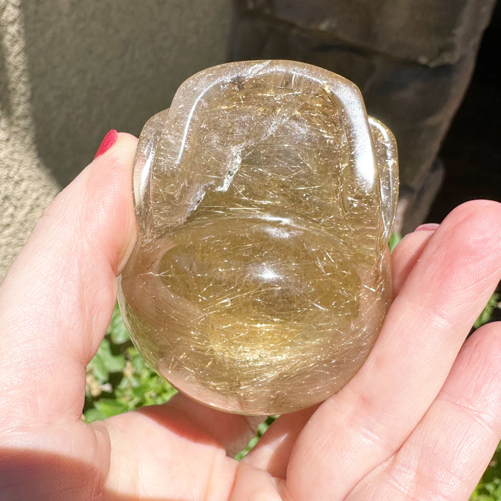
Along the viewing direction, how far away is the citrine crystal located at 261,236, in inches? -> 6.4 inches
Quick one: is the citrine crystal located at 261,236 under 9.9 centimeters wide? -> Yes
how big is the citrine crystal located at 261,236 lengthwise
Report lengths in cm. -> 6.3 centimeters
